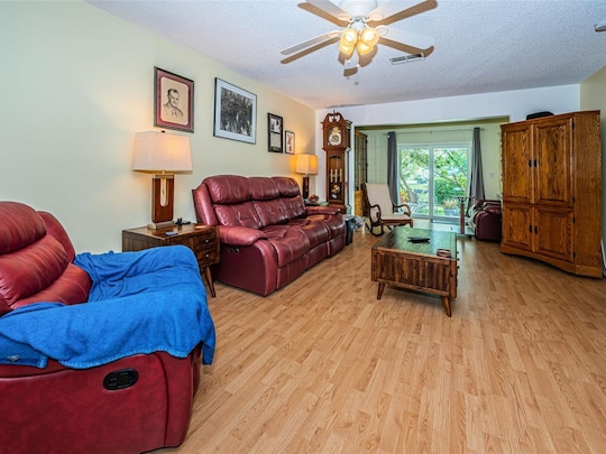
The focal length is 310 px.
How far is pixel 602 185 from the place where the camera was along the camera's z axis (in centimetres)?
358

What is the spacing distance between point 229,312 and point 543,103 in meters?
5.07

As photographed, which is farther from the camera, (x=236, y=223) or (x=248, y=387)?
(x=236, y=223)

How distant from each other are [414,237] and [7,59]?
3417mm

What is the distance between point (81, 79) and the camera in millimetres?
2255

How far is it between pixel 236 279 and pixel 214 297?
0.89 feet

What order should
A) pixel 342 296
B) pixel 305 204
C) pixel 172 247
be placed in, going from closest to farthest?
1. pixel 172 247
2. pixel 342 296
3. pixel 305 204

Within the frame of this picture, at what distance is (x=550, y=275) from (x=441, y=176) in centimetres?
477

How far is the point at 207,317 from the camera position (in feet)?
3.87

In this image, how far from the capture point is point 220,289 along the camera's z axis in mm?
3019

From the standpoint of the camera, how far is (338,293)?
9.72 ft

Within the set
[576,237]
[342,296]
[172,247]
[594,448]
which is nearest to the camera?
[594,448]

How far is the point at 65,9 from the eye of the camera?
2.13 m

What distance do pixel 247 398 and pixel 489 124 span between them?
7.90 metres

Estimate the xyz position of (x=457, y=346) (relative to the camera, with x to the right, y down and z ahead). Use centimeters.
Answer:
(99, 77, 203)

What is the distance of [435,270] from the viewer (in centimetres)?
247

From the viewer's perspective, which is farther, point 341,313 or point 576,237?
point 576,237

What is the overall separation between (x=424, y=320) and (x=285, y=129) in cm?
358

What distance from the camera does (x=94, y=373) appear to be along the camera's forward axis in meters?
1.03

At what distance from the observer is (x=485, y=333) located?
7.24 feet

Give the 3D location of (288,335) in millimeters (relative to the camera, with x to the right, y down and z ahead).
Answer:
(-102, 755, 2154)

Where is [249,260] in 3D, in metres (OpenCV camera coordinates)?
(-0.50, 0.31, 2.85)

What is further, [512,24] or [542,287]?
[542,287]
